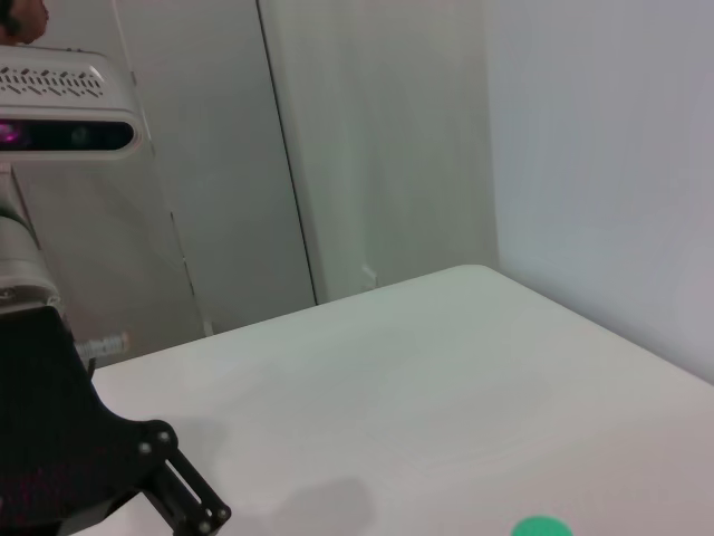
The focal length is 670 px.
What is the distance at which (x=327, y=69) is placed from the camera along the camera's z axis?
5.483 feet

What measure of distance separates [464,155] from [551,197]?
458mm

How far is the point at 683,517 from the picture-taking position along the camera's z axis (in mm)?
415

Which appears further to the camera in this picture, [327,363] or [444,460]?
[327,363]

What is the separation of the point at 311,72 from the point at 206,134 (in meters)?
0.533

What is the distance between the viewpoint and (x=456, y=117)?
1128 mm

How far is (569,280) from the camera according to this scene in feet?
2.301

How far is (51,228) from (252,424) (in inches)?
69.67

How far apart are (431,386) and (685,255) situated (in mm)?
233

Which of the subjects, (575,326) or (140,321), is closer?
(575,326)

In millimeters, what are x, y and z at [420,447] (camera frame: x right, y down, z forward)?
(42, 133, 509)

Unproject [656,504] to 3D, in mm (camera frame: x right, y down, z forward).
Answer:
(183, 147, 428)

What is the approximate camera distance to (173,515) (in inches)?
10.06

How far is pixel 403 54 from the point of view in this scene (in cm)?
125.7

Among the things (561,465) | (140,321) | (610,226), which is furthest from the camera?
(140,321)

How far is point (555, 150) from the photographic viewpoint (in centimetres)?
66.7

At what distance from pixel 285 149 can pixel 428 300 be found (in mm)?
1601

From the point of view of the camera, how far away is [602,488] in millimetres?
447

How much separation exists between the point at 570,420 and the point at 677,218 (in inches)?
7.20

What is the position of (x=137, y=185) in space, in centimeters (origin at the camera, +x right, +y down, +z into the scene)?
(-71.5, -26.5, 214.4)

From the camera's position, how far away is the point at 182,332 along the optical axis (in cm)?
235.9

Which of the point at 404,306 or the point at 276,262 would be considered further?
the point at 276,262

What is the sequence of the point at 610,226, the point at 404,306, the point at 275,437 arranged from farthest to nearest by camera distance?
the point at 404,306 → the point at 610,226 → the point at 275,437
